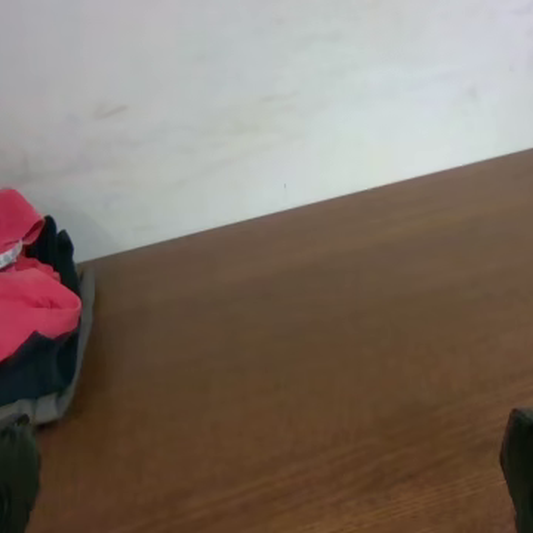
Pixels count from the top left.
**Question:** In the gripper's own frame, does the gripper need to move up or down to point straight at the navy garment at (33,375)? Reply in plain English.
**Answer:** To aim directly at the navy garment at (33,375), the end effector must shift, in its own frame, down.

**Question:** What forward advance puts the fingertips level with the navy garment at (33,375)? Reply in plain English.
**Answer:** Estimated 209 mm.

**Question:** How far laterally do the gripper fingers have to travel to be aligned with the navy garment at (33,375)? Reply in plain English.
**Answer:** Roughly 176 mm left for the navy garment at (33,375).

